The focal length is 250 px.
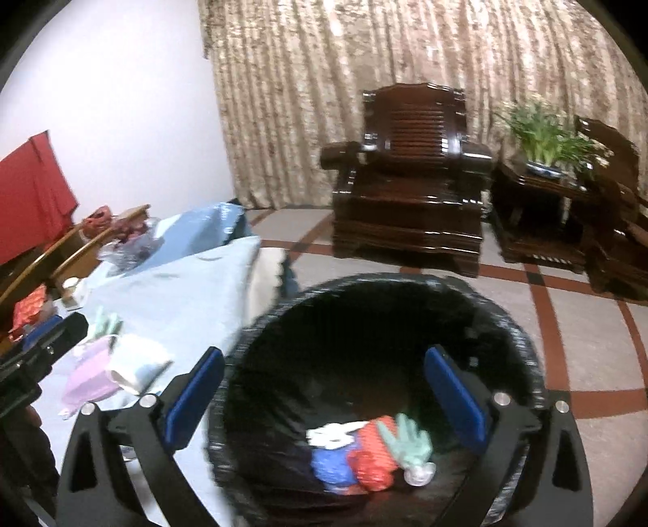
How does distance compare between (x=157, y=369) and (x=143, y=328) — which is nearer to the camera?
(x=157, y=369)

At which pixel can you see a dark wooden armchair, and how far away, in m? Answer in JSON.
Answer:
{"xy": [409, 183], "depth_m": 1.353}

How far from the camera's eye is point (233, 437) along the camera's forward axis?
188 millimetres

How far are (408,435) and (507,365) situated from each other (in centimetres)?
21.1

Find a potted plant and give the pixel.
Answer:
[543, 134]

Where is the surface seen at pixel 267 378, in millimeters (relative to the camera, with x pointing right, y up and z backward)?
(-71, -125, -286)

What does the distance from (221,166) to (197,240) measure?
198.4cm

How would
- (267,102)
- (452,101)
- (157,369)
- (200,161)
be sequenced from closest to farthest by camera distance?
(157,369) < (452,101) < (267,102) < (200,161)

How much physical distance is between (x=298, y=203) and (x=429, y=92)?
61.43 inches

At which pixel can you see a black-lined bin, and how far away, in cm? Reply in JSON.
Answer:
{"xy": [385, 280], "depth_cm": 32.6}

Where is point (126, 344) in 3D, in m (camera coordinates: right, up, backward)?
(-0.282, -0.096, -0.263)

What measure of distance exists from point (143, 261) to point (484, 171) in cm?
132.1

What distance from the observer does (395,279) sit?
325 millimetres

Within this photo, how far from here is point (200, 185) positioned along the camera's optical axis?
2095 mm

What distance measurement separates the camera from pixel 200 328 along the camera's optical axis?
343 mm

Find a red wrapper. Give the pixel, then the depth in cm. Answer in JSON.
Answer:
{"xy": [373, 458], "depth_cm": 32.1}

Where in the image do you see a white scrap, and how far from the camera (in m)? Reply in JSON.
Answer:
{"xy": [332, 436], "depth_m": 0.357}

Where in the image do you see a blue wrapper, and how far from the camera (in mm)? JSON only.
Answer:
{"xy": [332, 466], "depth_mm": 314}

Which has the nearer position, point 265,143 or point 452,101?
point 452,101

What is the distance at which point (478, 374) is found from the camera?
0.806 feet

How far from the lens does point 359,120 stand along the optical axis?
5.383 ft

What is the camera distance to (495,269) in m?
1.104

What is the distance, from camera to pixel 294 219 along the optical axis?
210.0 cm
